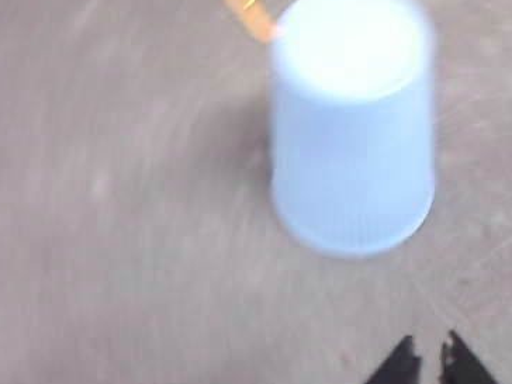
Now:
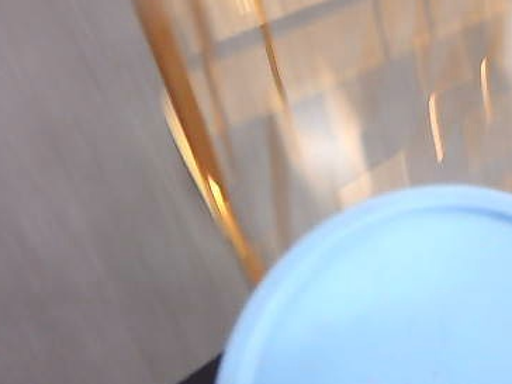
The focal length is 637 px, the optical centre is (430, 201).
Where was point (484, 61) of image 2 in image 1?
out of view
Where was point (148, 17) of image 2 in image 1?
out of view
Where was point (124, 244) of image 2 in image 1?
out of view
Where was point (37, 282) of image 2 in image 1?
[54, 22]
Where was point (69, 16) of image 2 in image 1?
out of view
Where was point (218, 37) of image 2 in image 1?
out of view
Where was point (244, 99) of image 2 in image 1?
out of view
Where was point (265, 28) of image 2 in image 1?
out of view
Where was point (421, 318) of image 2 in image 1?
out of view
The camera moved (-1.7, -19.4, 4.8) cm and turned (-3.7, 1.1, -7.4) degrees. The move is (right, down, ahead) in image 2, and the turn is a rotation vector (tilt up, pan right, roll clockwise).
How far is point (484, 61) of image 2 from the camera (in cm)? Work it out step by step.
In image 1: out of view, so can't triangulate
Estimated depth ≈ 40.2 cm
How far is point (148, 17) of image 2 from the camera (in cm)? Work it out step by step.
In image 1: out of view, so can't triangulate
Estimated depth ≈ 37.9 cm
